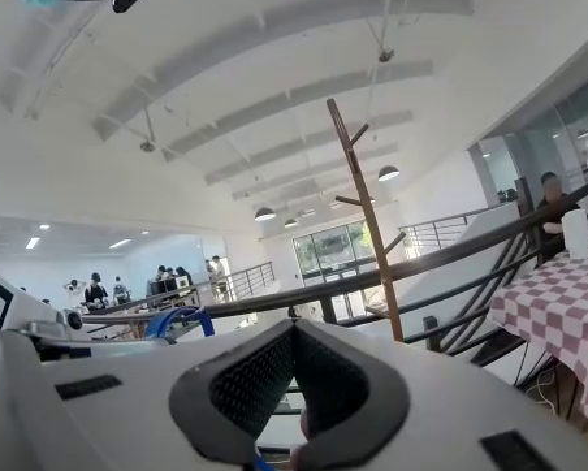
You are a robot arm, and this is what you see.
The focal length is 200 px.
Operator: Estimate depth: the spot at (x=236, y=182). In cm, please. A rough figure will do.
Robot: 506
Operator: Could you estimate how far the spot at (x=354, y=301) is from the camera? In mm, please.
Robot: 5896
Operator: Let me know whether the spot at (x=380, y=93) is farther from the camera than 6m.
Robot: no
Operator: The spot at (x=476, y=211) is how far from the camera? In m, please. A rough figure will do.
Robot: 3.03
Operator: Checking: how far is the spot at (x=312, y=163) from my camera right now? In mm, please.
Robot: 5269
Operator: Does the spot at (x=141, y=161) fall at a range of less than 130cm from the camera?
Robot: no
